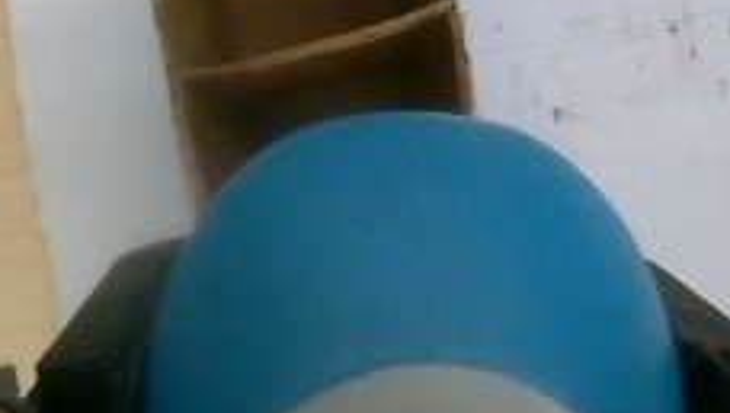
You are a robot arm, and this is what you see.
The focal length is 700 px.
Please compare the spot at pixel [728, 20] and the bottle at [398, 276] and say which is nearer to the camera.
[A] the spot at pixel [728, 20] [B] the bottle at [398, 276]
[B] the bottle at [398, 276]
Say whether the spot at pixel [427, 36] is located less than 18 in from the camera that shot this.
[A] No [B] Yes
[B] Yes
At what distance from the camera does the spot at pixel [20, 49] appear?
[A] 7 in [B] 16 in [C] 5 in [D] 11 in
[B] 16 in
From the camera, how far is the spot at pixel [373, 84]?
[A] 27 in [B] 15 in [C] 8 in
[B] 15 in
